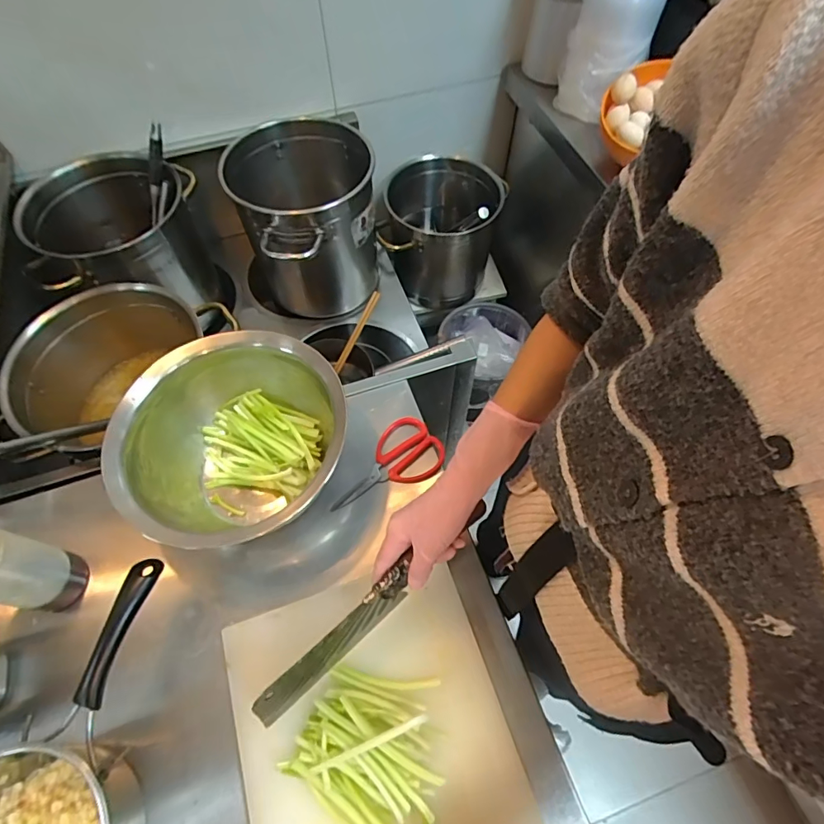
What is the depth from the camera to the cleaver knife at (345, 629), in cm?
48.7
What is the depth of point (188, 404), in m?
0.512
